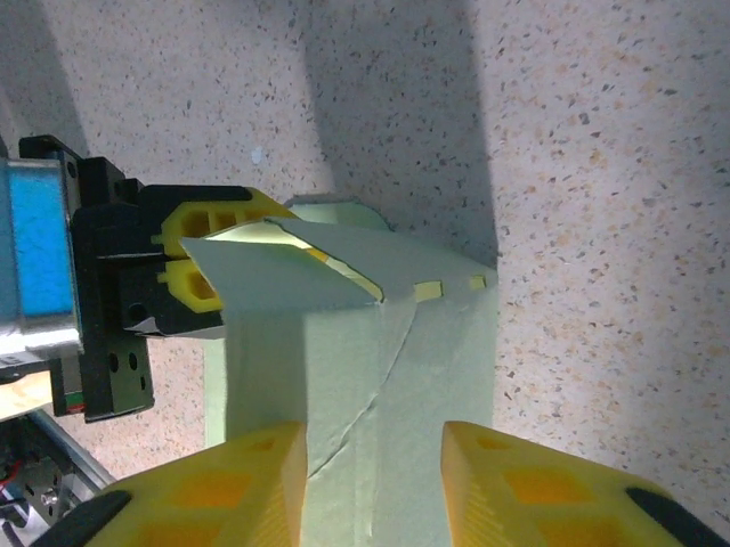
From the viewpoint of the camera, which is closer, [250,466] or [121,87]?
[250,466]

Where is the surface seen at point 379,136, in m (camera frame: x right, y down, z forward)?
(0.006, -0.068, 0.215)

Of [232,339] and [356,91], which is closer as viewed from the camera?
[232,339]

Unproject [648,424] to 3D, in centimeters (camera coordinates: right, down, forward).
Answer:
(11.0, 5.7, 17.3)

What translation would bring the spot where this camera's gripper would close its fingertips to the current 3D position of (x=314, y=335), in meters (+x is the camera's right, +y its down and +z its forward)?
(-0.013, -0.022, 0.003)

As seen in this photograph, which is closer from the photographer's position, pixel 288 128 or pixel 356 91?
pixel 356 91

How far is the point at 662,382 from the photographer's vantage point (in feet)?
0.557

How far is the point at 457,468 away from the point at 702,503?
15.2 cm

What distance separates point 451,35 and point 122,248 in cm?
15.9

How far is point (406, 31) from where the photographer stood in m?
0.202

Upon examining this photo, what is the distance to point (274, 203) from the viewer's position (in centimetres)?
17.4

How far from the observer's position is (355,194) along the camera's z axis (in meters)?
0.224

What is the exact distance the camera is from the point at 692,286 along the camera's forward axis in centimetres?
16.2

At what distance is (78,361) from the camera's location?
14.3 centimetres

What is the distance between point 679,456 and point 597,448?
0.093 ft

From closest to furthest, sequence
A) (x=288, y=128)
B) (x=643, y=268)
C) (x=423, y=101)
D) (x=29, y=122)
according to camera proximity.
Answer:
1. (x=643, y=268)
2. (x=423, y=101)
3. (x=288, y=128)
4. (x=29, y=122)

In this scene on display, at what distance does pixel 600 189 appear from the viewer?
17.2cm

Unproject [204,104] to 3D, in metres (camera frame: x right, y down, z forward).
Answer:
(-0.097, -0.104, 0.267)

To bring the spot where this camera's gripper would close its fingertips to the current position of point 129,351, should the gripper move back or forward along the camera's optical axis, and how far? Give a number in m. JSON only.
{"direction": "forward", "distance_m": 0.065}

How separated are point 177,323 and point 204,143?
15.8 centimetres

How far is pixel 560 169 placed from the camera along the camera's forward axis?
0.586 feet

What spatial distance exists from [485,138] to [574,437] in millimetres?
132

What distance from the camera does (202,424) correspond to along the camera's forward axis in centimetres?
29.9

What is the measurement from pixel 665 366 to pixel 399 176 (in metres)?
0.135

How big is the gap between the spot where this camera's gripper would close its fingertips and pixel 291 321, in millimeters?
31

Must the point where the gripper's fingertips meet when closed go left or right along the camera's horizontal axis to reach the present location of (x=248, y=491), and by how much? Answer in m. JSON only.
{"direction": "left", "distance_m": 0.019}

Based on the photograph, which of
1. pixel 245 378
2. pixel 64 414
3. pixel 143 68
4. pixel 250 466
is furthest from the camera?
pixel 143 68
